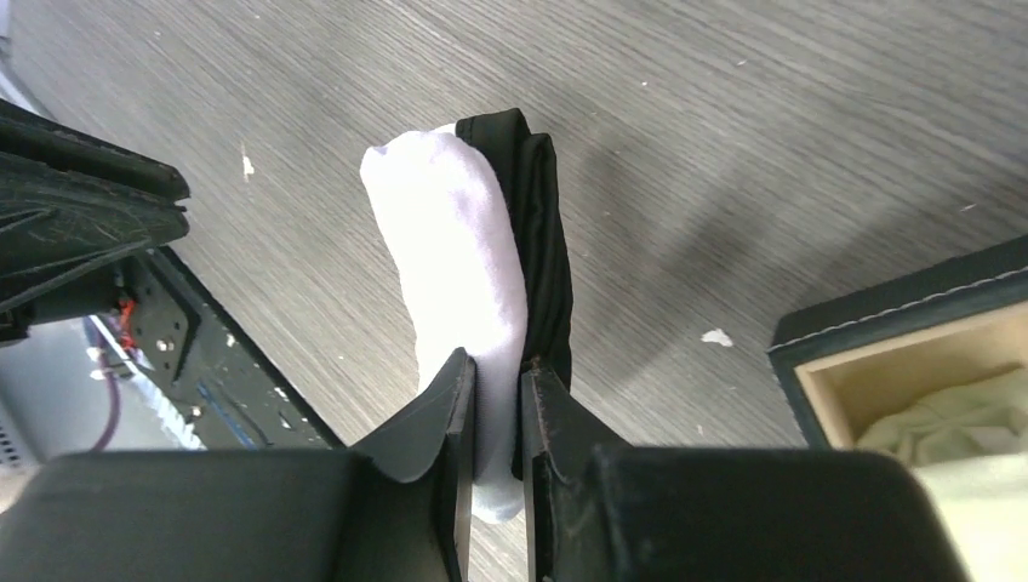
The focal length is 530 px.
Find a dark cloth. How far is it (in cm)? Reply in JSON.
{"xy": [519, 154], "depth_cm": 15.4}
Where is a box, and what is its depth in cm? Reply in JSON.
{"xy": [926, 334], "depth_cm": 12.3}
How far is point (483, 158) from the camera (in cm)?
13.7
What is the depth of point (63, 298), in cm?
35.9
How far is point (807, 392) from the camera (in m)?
0.139
